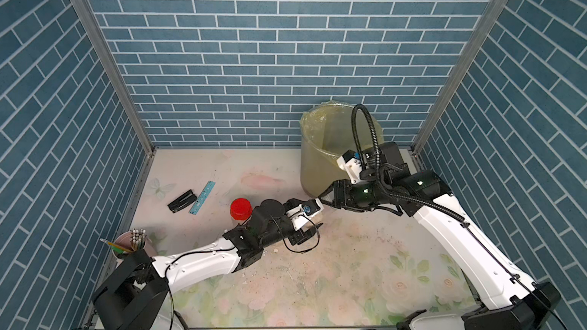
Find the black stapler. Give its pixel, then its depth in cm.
(186, 198), 103.4 cm
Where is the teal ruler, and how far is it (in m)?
(203, 195), 1.074 m
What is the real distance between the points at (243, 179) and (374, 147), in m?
0.66
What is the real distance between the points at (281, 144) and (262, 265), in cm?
56.0
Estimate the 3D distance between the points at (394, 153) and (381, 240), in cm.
49.7
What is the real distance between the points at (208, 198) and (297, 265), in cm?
41.4
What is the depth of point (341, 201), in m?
0.64
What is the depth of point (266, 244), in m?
0.66
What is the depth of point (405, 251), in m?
0.94
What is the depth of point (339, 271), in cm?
89.1
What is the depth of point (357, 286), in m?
0.86
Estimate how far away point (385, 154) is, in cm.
55.4
